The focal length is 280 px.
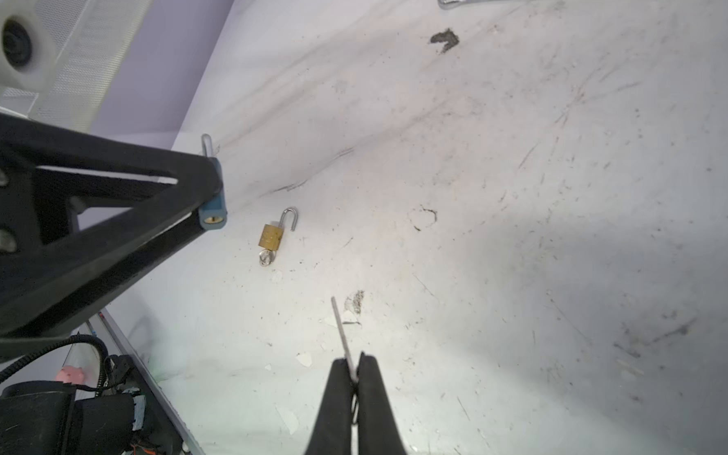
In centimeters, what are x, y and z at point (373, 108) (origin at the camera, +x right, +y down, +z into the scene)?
(0.9, -11.8, 28.6)

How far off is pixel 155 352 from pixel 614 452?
46.3cm

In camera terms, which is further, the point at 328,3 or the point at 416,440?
the point at 328,3

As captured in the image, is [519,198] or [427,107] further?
[427,107]

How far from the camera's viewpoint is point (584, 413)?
0.510ft

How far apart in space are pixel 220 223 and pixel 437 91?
0.22 metres

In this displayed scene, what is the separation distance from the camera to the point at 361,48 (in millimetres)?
320

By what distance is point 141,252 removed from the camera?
0.12m

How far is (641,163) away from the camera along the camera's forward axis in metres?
0.17

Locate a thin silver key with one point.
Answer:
(341,327)

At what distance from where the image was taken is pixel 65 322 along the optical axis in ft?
0.33

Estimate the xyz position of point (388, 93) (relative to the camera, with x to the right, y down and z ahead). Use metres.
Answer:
(0.025, -0.130, 0.281)

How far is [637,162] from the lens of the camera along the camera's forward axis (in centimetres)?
17.0

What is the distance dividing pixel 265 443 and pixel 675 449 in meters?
0.27

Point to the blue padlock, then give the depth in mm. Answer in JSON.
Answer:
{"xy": [214, 208], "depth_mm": 120}

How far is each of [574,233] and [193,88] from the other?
0.70m

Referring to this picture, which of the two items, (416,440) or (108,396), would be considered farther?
(108,396)

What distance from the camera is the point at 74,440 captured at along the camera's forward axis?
267 millimetres

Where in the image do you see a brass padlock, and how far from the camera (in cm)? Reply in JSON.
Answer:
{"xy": [271, 234], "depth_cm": 29.9}

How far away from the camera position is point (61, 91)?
32.6 cm
